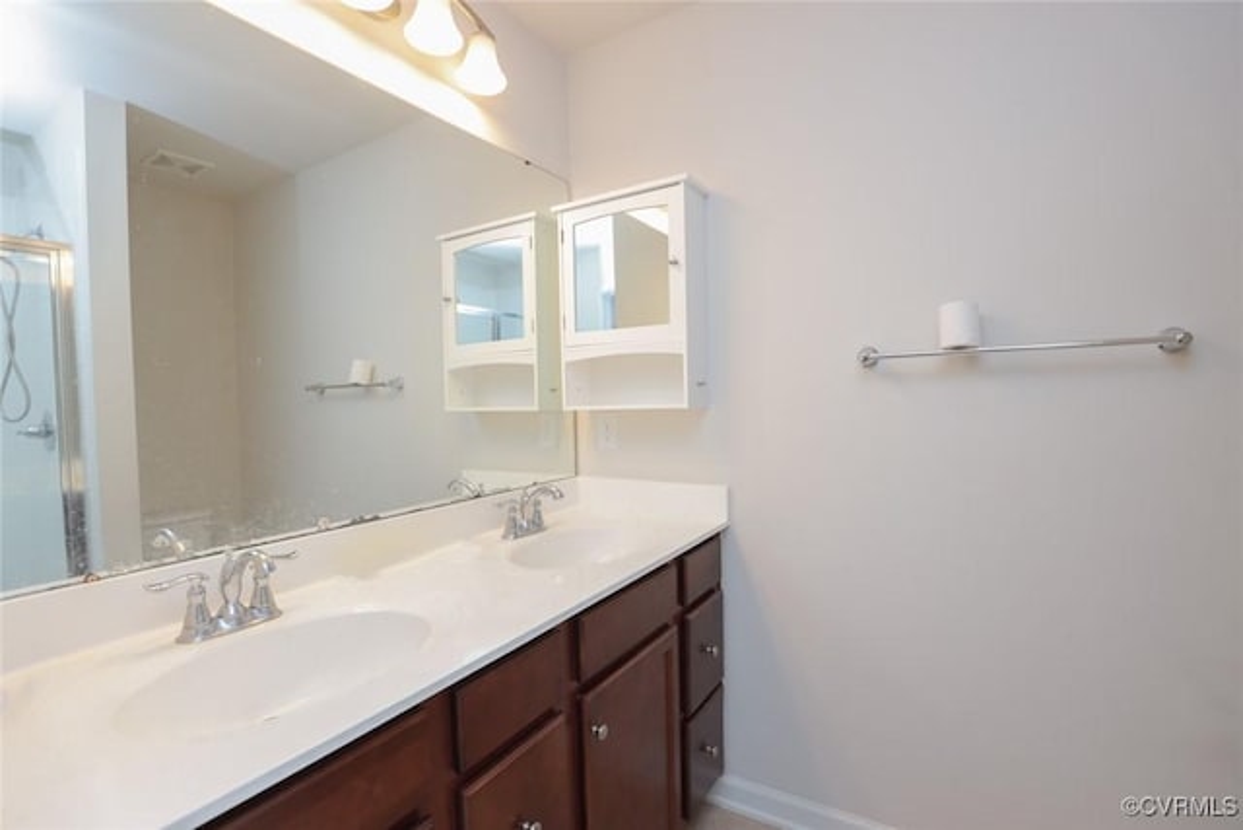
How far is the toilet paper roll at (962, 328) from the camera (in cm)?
128.9
